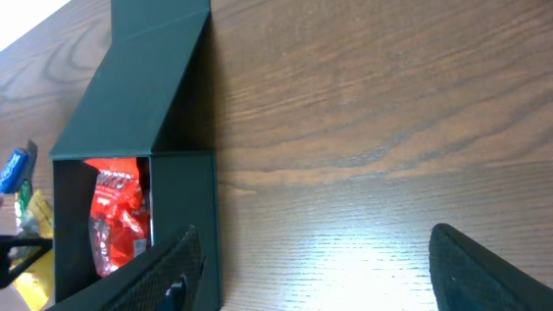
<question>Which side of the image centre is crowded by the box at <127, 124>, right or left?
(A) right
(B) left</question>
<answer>B</answer>
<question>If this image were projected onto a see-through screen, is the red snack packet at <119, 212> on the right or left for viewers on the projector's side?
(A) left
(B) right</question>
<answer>A</answer>
